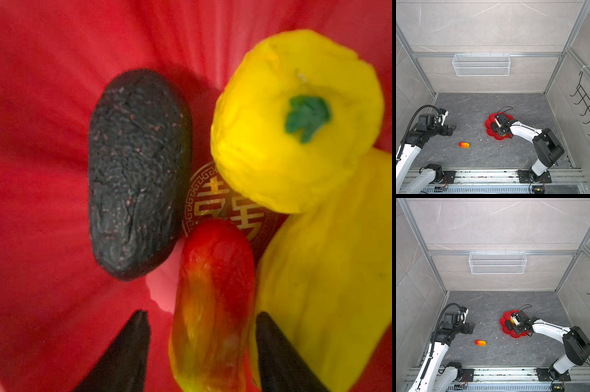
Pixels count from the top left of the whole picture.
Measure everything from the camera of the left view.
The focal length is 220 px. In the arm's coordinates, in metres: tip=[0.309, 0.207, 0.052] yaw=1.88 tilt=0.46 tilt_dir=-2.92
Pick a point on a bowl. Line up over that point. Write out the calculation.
Bowl: at (3, 203)
Where the gripper would land: (204, 313)
Gap right in the image ≈ -0.086 m
Gap up in the image ≈ 0.047 m
Image right, in the arm's axes = (cos(yaw), sin(yaw)) = (cos(1.88), sin(1.88)) = (-0.304, 0.953)
Image up, in the arm's axes = (-sin(yaw), cos(yaw)) = (-0.953, -0.304)
Move = gap right × image right + gap up × image up = -0.086 × (-0.304, 0.953) + 0.047 × (-0.953, -0.304) = (-0.019, -0.096) m
New position = tip + move = (0.309, 0.207) + (-0.019, -0.096) = (0.290, 0.111) m
Distance to move = √((-0.019)² + (-0.096)²) = 0.098 m
Lined up before moving (within 0.02 m)? 0.098 ≥ 0.02, so no
